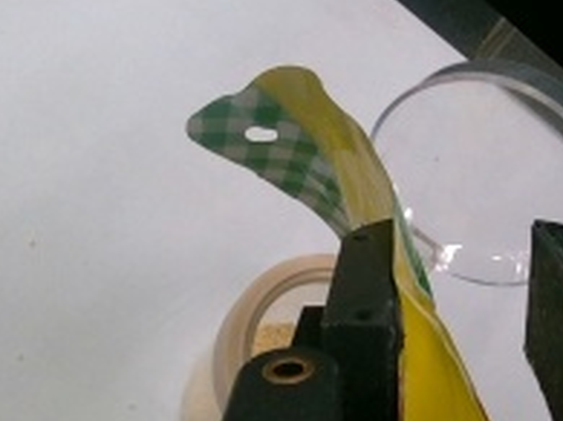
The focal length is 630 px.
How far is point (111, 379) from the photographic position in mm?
281

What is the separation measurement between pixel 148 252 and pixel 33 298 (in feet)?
0.170

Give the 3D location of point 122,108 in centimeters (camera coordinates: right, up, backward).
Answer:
(-7.8, 5.1, -34.5)

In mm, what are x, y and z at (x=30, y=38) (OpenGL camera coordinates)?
(-121, 84, -349)

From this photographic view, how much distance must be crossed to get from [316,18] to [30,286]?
9.26 inches

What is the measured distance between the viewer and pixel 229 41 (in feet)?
1.261

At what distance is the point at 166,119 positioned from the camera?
0.349 m

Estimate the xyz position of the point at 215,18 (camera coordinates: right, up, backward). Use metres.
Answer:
(-0.036, 0.111, -0.389)

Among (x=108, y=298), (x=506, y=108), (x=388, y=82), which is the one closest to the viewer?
(x=506, y=108)

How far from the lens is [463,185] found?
209 mm

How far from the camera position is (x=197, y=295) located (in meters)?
0.308

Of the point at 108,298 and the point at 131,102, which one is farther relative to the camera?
the point at 131,102

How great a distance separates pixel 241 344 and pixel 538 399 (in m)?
0.208

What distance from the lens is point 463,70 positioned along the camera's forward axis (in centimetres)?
18.5

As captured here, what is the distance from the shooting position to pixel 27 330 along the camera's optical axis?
0.928 feet

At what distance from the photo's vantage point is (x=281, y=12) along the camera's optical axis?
1.331 feet

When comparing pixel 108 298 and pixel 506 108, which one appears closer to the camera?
pixel 506 108

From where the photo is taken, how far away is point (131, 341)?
0.954ft

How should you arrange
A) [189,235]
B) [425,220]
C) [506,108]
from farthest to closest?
[189,235], [425,220], [506,108]

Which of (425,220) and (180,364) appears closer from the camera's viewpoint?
(425,220)

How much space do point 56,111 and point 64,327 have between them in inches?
4.32

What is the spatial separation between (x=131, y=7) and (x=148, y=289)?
0.165 m

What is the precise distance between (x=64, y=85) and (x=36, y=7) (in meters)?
0.048
